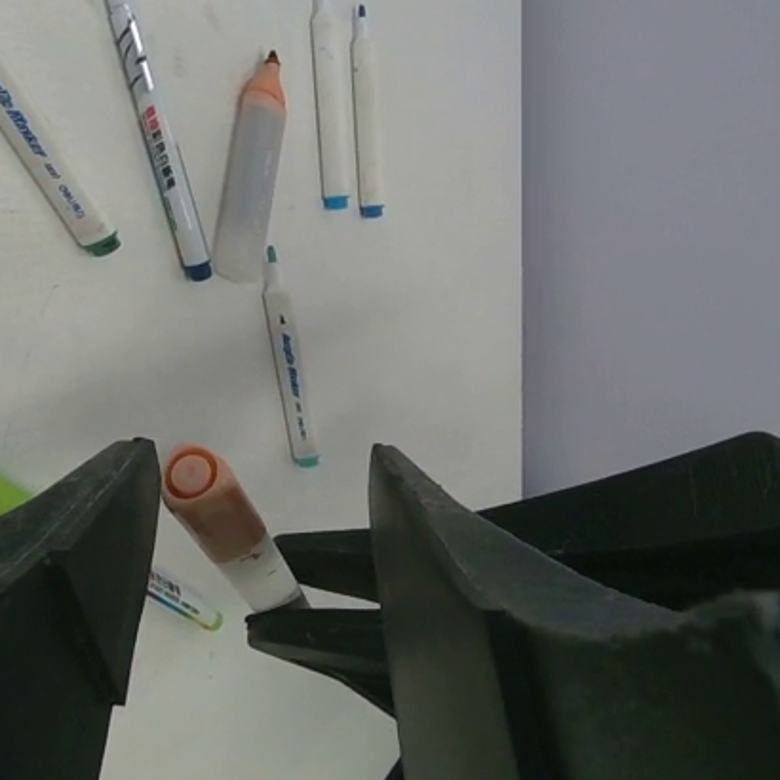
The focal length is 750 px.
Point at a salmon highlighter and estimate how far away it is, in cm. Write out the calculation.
Location: (206, 499)
Endpoints: (204, 551), (258, 515)
Size in the image = √((258 - 204)² + (551 - 515)²) = 65 px
Actual size ≈ 1.2 cm
Depth = focal length · actual size / size in the image = 750 · 1.2 / 65 = 13.8 cm
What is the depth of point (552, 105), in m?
0.69
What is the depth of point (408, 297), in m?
0.48
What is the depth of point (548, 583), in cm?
7.8
